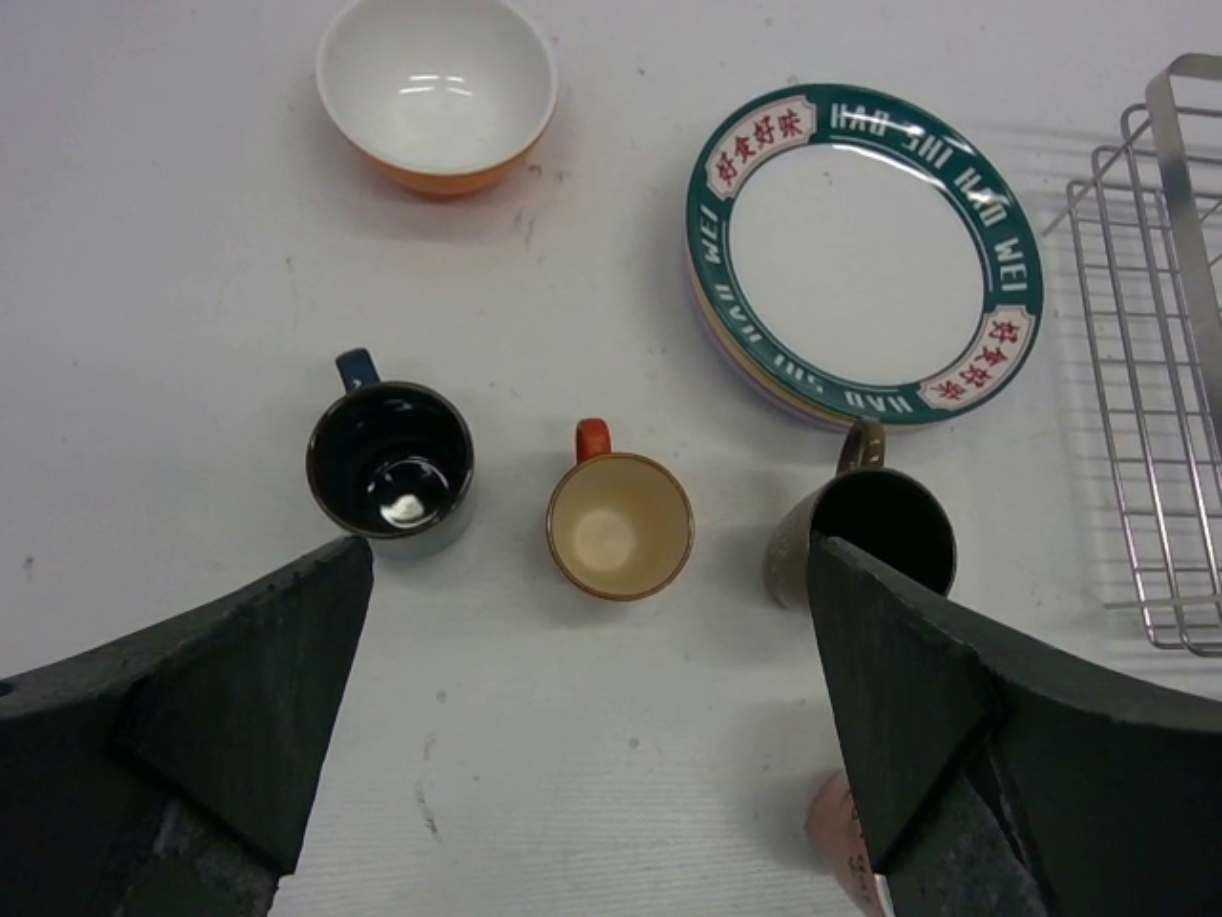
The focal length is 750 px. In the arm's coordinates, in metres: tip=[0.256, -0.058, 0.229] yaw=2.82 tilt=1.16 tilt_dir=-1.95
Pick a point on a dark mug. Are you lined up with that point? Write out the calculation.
Dark mug: pixel (388, 453)
Where the gripper would land if lowered straight down: (529, 658)
Offset right in the image ≈ -0.070 m
Offset up in the image ≈ 0.090 m
Image right, in the arm's axes = (cos(yaw), sin(yaw)) = (cos(2.82), sin(2.82)) = (-0.949, 0.316)
Image up, in the arm's axes = (-sin(yaw), cos(yaw)) = (-0.316, -0.949)
Move = offset right × image right + offset up × image up = -0.070 × (-0.949, 0.316) + 0.090 × (-0.316, -0.949) = (0.038, -0.108) m
Goal = tip + move = (0.256, -0.058) + (0.038, -0.108) = (0.294, -0.166) m
Length of the move = √(0.038² + (-0.108)²) = 0.114 m
Lined up (within 0.02 m)? 0.114 ≥ 0.02, so no
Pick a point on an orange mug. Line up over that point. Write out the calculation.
Orange mug: pixel (621, 526)
Where the gripper would land if lowered straight down: (529, 658)
Offset right in the image ≈ 0.041 m
Offset up in the image ≈ 0.062 m
Image right, in the arm's axes = (cos(yaw), sin(yaw)) = (cos(2.82), sin(2.82)) = (-0.949, 0.316)
Image up, in the arm's axes = (-sin(yaw), cos(yaw)) = (-0.316, -0.949)
Move = offset right × image right + offset up × image up = 0.041 × (-0.949, 0.316) + 0.062 × (-0.316, -0.949) = (-0.059, -0.046) m
Goal = tip + move = (0.256, -0.058) + (-0.059, -0.046) = (0.197, -0.104) m
Length of the move = √((-0.059)² + (-0.046)²) = 0.075 m
Already lined up (within 0.02 m)? 0.075 ≥ 0.02, so no
